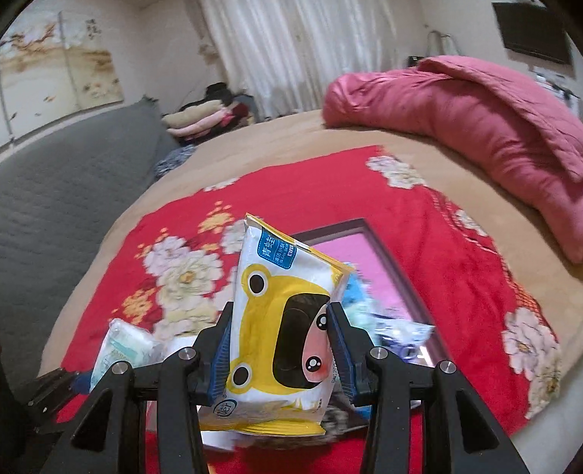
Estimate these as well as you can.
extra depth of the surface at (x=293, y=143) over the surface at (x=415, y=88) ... 30.0cm
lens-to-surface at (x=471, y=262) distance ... 28.5cm
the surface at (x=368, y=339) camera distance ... 8.5cm
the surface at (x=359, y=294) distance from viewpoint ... 30.8cm
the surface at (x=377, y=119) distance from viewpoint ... 85.6cm
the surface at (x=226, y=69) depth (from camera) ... 208.7cm
